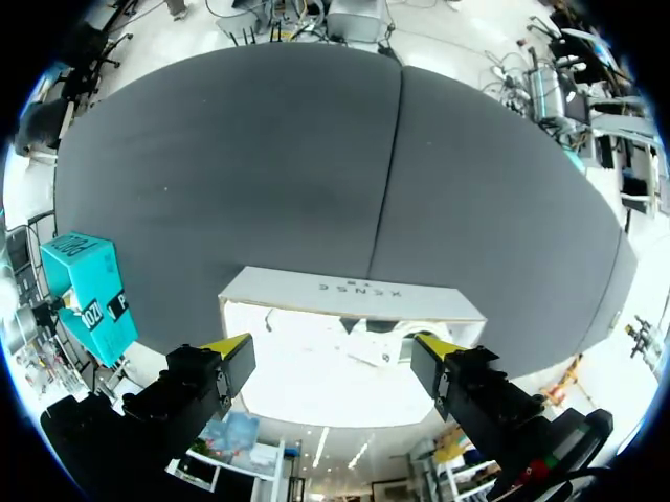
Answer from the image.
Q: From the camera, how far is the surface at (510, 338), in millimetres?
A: The depth of the surface at (510, 338) is 407 mm.
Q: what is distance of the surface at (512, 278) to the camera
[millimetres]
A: In camera coordinates, the surface at (512, 278) has a depth of 353 mm.
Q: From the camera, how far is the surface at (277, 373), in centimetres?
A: Looking through the camera, the surface at (277, 373) is about 29.6 cm away.
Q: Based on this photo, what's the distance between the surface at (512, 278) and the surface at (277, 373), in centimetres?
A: As the crow flies, the surface at (512, 278) to the surface at (277, 373) is 48.1 cm.
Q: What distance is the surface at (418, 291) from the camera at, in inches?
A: Relative to the camera, the surface at (418, 291) sits at a depth of 13.2 in.
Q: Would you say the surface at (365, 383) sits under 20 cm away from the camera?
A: No.
